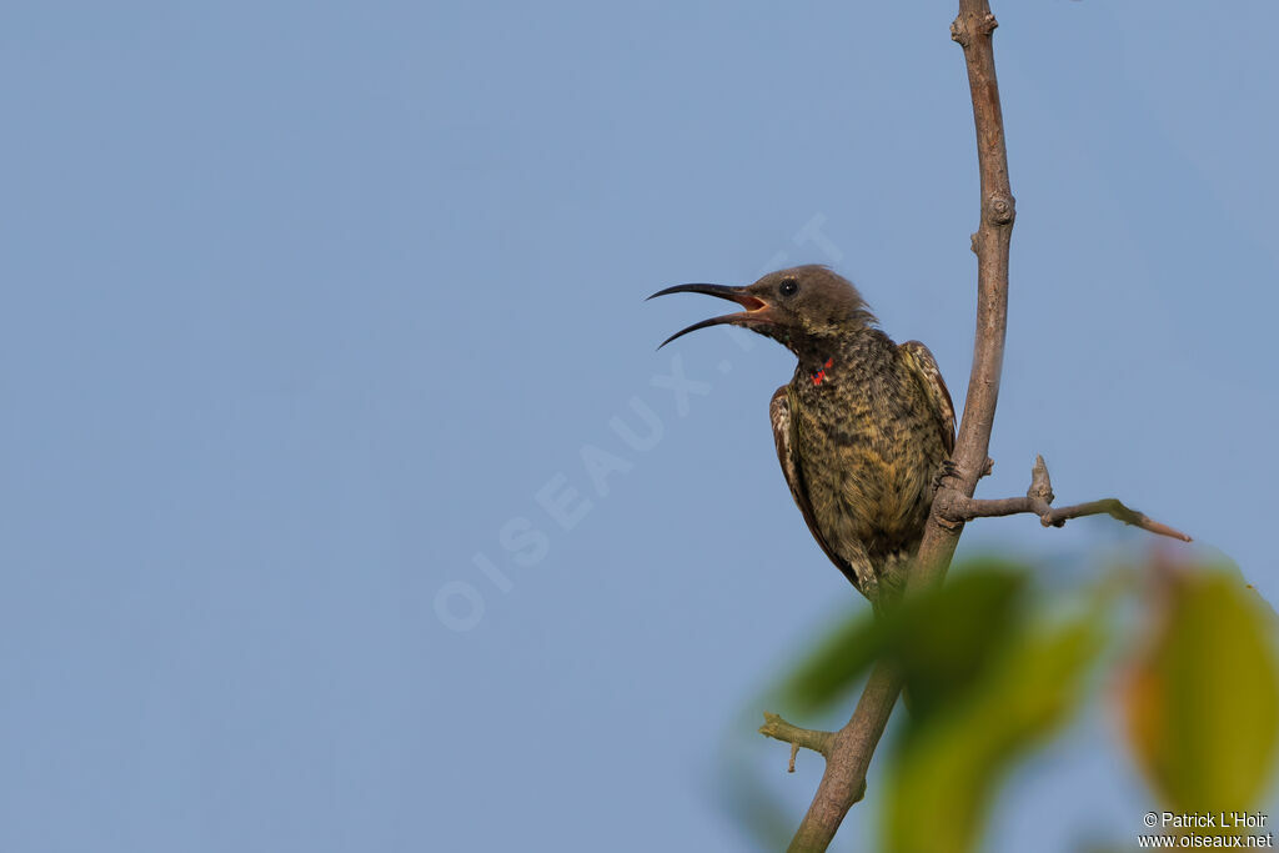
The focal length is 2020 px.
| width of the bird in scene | 4.1 centimeters |
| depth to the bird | 45.2 centimeters |
